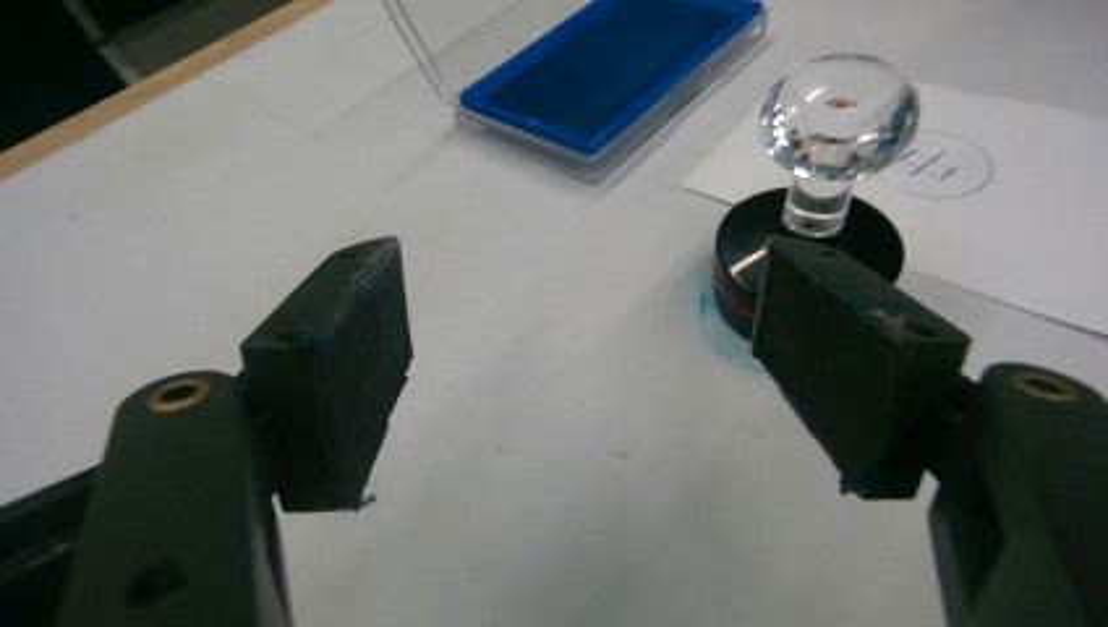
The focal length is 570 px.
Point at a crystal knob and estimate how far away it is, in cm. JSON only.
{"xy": [840, 108], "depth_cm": 12.8}
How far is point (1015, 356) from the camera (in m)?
0.16
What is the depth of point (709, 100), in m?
0.26
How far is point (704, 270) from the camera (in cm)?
19.7
